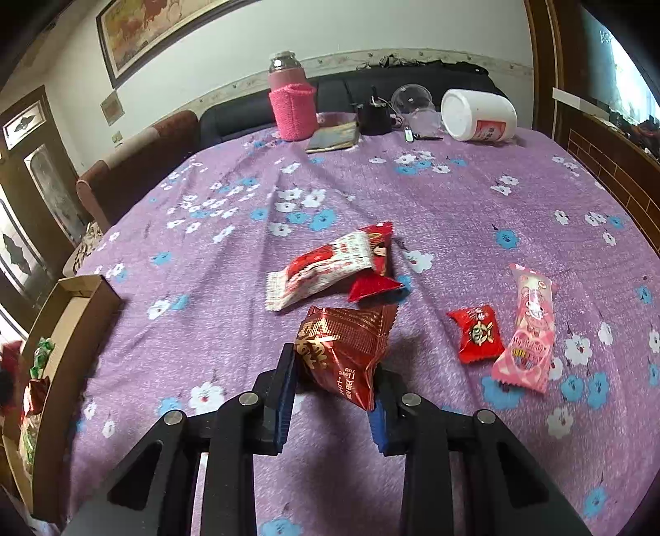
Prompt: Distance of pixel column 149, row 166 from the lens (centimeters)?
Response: 110.2 cm, roughly.

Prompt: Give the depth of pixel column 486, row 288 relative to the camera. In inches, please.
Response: Looks like 5.7 in.

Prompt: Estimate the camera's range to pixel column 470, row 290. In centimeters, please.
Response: Its depth is about 14.7 cm.

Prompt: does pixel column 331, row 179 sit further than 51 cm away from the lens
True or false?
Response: False.

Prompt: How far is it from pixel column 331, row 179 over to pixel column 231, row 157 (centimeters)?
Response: Just about 30.0 cm.

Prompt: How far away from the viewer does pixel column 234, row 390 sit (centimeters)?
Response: About 13.5 cm.

